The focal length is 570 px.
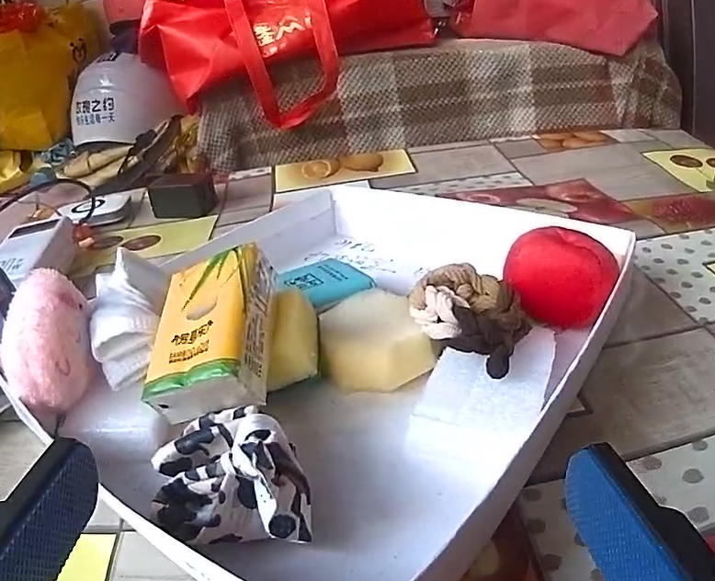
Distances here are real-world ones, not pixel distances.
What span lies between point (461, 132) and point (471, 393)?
0.620 metres

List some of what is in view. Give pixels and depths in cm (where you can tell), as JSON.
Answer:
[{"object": "small blue pack", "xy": [330, 280], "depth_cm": 32.1}, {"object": "white tray", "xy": [578, 355]}, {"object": "yellow tissue pack", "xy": [212, 328], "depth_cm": 22.4}, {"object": "pale yellow sponge", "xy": [378, 340], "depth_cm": 26.3}, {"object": "white cloth", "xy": [122, 326], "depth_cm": 24.6}, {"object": "red ball", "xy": [559, 279], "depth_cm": 27.9}]

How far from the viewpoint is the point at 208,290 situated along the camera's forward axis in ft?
0.791

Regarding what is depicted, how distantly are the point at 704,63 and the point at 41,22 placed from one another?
3.544 ft

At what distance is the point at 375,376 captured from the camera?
26.2 cm

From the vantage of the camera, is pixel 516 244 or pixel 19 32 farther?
pixel 19 32

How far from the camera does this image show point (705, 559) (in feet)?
0.218

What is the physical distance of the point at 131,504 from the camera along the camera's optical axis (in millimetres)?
214

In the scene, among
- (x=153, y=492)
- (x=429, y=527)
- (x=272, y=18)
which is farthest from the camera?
(x=272, y=18)

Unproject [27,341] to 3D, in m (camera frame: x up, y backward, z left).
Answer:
(-0.023, -0.224, 0.148)

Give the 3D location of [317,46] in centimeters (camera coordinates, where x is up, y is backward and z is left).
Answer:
(31.4, -68.2, 4.9)

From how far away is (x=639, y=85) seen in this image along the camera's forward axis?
2.332 feet

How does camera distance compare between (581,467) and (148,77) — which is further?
(148,77)

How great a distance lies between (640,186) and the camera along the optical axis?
50.6cm

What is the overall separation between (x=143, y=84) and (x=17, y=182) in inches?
10.60

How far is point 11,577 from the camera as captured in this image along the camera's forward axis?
0.066 metres

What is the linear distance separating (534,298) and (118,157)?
2.437 ft

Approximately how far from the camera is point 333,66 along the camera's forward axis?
26.95 inches
